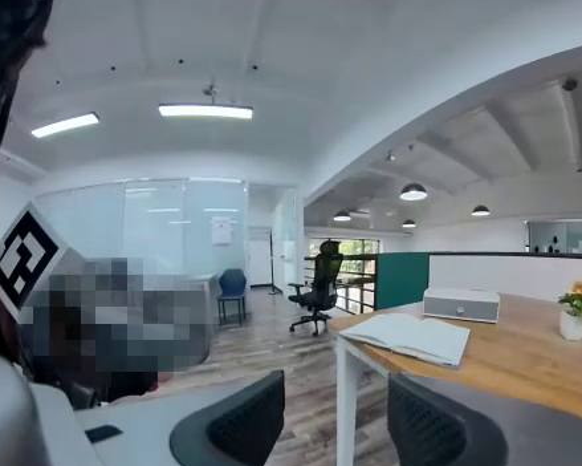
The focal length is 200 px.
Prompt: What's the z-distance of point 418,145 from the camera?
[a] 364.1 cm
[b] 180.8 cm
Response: a

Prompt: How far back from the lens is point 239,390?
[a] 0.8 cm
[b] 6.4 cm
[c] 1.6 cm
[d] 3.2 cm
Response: b

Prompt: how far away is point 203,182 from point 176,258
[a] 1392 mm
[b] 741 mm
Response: a

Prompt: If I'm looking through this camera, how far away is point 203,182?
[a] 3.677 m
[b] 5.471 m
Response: a

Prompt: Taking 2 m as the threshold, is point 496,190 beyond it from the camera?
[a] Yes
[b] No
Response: a

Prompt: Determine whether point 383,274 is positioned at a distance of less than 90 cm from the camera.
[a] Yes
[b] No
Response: b

